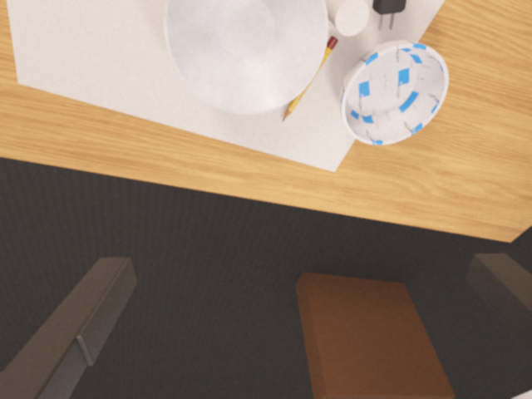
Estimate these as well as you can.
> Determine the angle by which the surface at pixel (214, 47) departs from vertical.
55 degrees.
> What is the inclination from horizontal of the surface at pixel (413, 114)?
73 degrees.
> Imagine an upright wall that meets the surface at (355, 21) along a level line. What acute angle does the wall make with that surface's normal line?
0 degrees.
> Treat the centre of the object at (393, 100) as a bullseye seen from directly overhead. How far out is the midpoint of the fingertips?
0.185 m.
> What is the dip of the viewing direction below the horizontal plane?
47 degrees.
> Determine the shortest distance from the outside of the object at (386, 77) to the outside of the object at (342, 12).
0.035 m.
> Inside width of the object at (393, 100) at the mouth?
0.119 m.
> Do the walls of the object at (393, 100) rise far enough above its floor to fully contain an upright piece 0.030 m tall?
Yes.
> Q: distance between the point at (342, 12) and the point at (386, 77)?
0.132 m.
